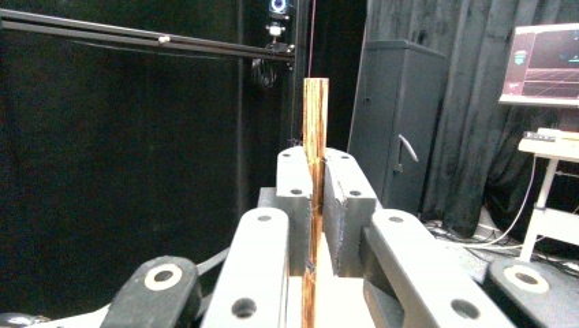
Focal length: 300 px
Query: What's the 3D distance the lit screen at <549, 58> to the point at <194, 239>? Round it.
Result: The segment joining the lit screen at <549, 58> and the point at <194, 239> has a length of 1.8 m.
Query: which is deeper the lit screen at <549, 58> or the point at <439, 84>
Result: In terms of distance to the camera, between the lit screen at <549, 58> and the point at <439, 84> the larger belongs to the point at <439, 84>.
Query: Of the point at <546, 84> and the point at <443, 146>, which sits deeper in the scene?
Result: Ranking the point at <546, 84> and the point at <443, 146> by depth, the farther comes out as the point at <443, 146>.
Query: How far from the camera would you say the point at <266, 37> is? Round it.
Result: The point at <266, 37> lies at roughly 1.3 m from the camera.
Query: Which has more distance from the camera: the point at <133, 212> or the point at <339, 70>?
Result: Depth comparison of the point at <339, 70> and the point at <133, 212>: the farther is the point at <339, 70>.
